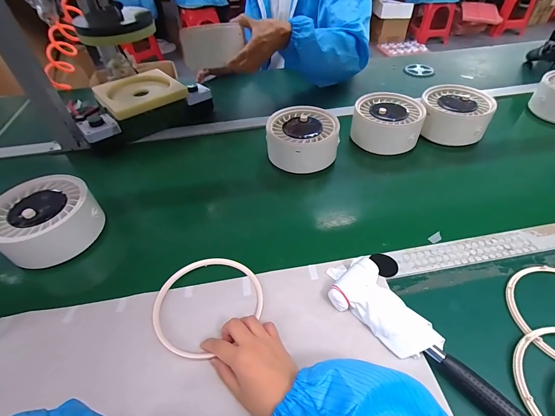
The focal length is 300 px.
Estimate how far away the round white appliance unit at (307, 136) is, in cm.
59.9
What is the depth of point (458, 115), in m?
0.604
